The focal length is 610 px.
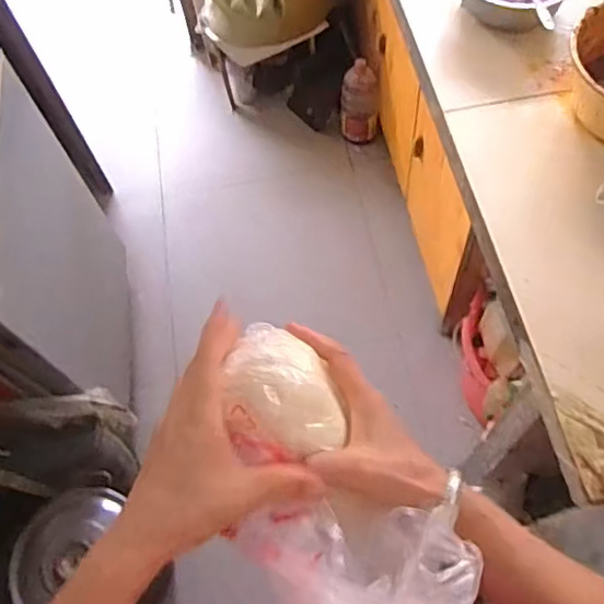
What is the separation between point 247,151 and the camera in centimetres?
207.8

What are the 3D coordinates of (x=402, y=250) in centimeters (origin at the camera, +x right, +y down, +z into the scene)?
(30.0, -15.6, 179.9)

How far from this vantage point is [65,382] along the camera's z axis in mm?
1240

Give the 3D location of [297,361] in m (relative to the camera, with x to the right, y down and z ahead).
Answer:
(-0.003, 0.044, 0.464)

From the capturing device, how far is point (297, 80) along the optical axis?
6.518 feet

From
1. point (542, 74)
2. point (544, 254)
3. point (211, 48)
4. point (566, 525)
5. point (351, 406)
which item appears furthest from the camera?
point (211, 48)

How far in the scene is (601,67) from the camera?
941mm

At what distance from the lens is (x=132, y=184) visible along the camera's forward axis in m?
2.047

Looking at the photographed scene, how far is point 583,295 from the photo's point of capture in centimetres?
80.9

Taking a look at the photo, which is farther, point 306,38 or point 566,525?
point 306,38

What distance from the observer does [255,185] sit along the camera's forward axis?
2010 millimetres

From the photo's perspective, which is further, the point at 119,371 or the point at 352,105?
the point at 352,105

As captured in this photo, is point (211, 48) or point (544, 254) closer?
point (544, 254)

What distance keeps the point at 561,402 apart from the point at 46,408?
98.1 cm

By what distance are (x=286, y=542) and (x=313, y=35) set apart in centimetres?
174.9

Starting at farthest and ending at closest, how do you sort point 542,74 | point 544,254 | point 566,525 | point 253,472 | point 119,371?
point 119,371
point 542,74
point 544,254
point 566,525
point 253,472

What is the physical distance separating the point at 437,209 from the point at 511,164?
1.826 feet

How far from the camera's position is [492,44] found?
106.2 cm

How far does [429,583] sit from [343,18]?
186.9 centimetres

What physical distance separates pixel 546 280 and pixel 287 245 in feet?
3.871

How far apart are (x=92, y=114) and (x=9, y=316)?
5.026 feet

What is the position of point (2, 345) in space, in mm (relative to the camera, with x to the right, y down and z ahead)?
(-511, 72, 1087)

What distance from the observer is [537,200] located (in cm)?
87.9
